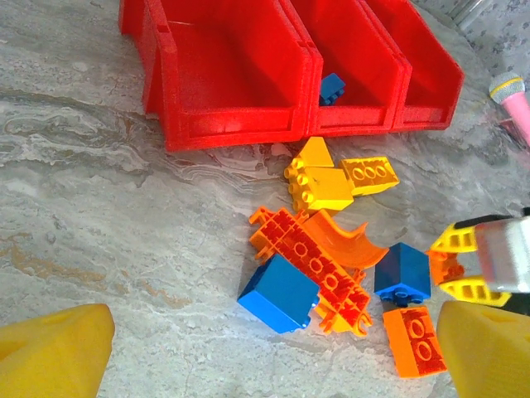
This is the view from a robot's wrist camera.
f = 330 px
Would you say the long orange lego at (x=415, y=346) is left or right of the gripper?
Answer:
Right for the long orange lego at (x=415, y=346).
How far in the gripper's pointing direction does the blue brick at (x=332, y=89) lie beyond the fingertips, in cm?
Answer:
About 28 cm along the axis.
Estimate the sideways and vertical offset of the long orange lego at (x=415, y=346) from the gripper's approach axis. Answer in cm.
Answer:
Move 11 cm right and 13 cm down.
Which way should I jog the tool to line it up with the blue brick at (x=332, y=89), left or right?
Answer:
Right, as far as I can tell.
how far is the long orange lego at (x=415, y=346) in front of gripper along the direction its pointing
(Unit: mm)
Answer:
About 103 mm, forward only.
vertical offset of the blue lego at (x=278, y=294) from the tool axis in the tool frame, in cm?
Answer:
Go 7 cm down.
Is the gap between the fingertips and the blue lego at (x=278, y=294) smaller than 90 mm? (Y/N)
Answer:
N
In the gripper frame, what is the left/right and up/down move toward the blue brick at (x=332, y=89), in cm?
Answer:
You'd move 6 cm right and 3 cm up.
